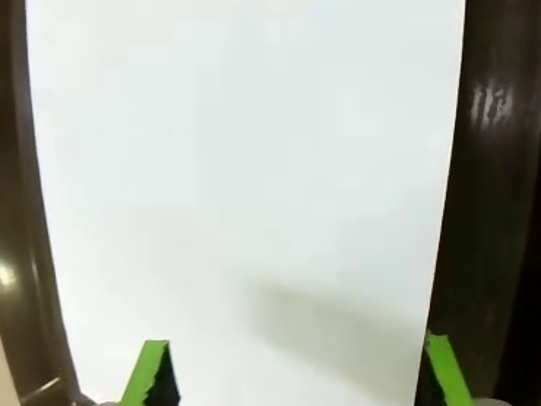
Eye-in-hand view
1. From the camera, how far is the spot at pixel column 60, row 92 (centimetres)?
Close to 23.3 centimetres.
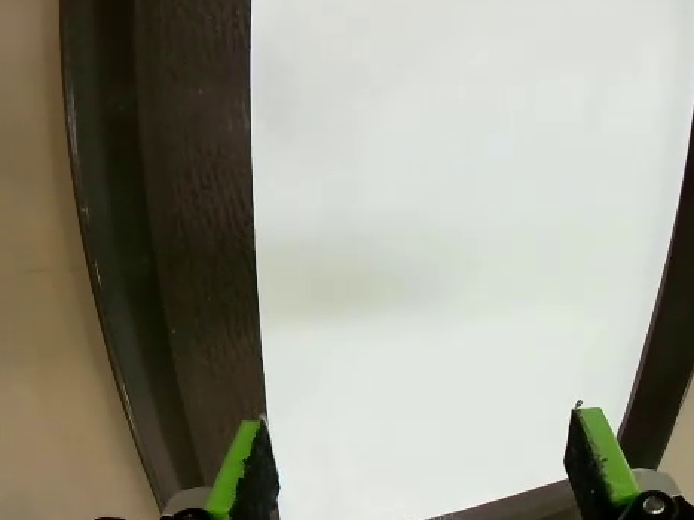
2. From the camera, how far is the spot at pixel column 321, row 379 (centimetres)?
Close to 22.3 centimetres.
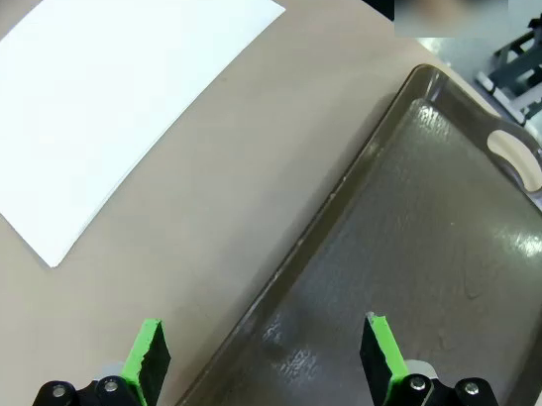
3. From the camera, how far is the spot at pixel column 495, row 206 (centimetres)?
Close to 29.3 centimetres.
